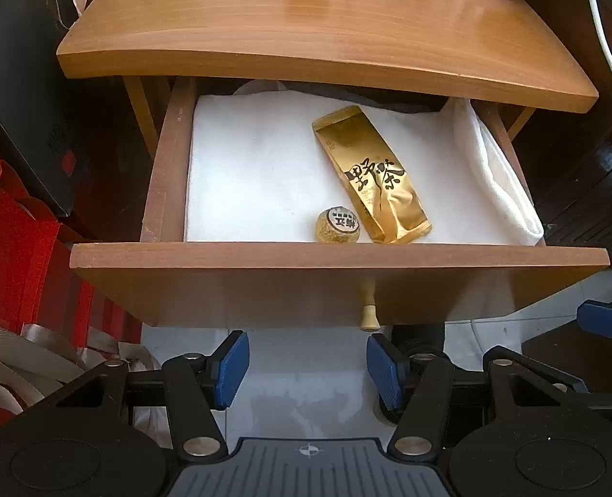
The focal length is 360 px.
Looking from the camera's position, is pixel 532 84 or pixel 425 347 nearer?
pixel 532 84

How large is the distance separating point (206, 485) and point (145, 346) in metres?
0.571

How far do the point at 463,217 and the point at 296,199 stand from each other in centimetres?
16.0

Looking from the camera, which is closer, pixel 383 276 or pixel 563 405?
pixel 563 405

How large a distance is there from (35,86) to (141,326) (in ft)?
1.465

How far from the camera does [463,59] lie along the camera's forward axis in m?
0.216

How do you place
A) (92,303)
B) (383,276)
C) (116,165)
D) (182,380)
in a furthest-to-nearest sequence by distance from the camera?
(116,165) > (92,303) > (383,276) > (182,380)

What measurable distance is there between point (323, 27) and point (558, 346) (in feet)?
1.970

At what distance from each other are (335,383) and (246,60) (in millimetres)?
502

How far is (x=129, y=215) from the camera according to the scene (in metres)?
0.528

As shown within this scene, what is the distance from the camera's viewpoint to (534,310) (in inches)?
25.28

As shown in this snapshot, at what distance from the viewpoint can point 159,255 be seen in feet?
0.555

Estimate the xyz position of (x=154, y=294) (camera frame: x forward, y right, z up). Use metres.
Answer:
(0.207, -0.094, -0.028)

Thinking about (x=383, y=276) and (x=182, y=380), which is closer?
(x=182, y=380)

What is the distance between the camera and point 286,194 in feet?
1.062

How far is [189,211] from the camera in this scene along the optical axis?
0.291 meters

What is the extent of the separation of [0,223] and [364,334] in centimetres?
54.7

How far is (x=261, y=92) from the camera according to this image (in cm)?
31.8

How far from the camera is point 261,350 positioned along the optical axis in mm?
572

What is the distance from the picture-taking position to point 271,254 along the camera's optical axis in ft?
0.579

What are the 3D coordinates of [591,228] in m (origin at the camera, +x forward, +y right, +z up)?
(0.457, 0.473, 0.035)

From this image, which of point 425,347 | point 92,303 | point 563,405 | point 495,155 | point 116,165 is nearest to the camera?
point 563,405

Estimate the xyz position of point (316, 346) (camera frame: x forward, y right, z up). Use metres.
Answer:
(0.584, 0.017, -0.162)
